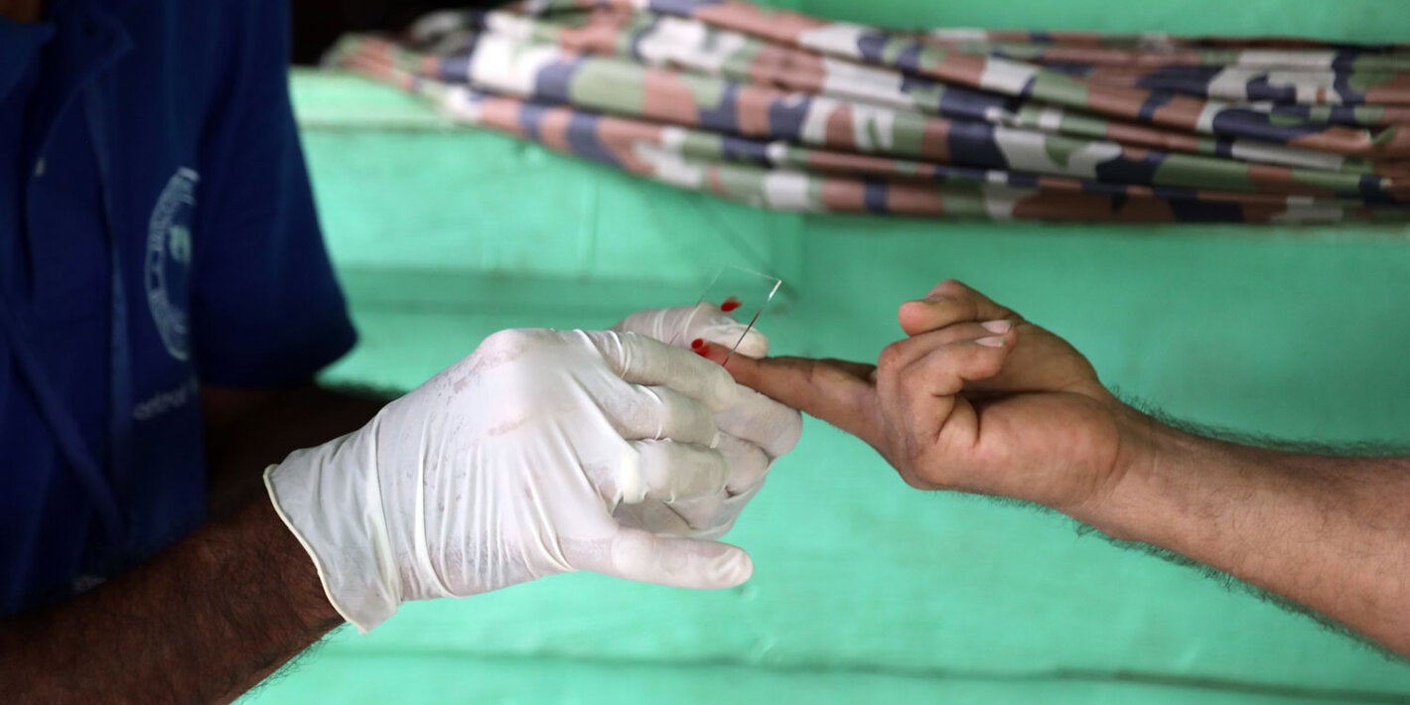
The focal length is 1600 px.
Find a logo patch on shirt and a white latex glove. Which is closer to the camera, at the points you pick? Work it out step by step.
Logo patch on shirt: pixel (171, 261), depth: about 78.1 cm
White latex glove: pixel (515, 474), depth: about 63.0 cm
Compare the depths: 63.0 < 78.1
Closer: white latex glove
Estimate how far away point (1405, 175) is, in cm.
81.0
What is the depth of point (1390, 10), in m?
0.872
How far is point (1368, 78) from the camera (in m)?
0.821
